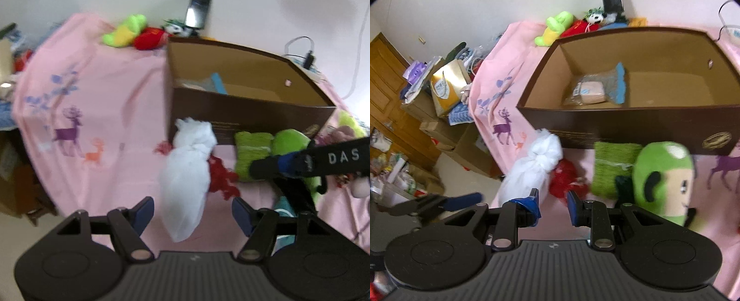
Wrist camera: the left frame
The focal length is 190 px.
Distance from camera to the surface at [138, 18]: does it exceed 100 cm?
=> no
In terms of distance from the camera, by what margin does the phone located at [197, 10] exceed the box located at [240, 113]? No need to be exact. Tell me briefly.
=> Roughly 29 cm farther from the camera.
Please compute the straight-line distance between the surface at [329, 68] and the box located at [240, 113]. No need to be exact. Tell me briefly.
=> roughly 89 cm
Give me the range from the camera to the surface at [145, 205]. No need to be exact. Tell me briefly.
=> 12 cm.
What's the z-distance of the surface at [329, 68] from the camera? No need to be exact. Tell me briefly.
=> Close to 68 cm.
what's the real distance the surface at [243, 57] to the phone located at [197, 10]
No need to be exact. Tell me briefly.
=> Close to 33 cm.
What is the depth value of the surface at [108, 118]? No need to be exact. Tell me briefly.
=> It's 36 cm away.
